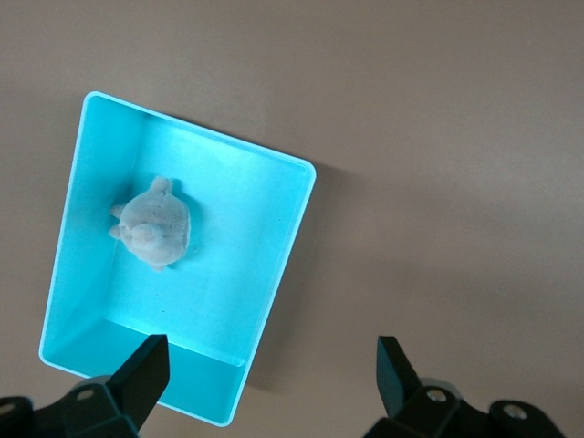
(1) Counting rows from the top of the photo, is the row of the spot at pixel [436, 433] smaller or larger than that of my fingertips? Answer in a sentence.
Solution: The row number is larger for the spot at pixel [436, 433].
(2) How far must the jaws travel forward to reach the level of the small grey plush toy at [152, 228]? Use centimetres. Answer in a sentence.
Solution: Ignoring sideways offset, the small grey plush toy at [152, 228] is ahead of the fingertips along the tool axis by 21.7 cm.
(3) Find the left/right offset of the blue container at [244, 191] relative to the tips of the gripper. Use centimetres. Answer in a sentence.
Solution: To be in line with the blue container at [244, 191], the fingertips should slide 5.5 cm to the left.
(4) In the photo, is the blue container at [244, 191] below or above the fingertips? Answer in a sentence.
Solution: The blue container at [244, 191] appears above the fingertips in the photo.
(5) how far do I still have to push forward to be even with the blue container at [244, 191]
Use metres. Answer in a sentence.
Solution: Looking down the gripper's axis, the fingertips are behind the blue container at [244, 191] by 0.296 m.
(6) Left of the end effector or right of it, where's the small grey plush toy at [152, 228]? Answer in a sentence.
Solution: For alignment with the small grey plush toy at [152, 228], the direction of travel is left.
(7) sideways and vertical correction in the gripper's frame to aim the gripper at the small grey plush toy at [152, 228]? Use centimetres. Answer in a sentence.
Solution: In the gripper's frame, pointing the fingers straight at the small grey plush toy at [152, 228] calls for a shift of 14.2 cm to the left and 3.7 cm up.
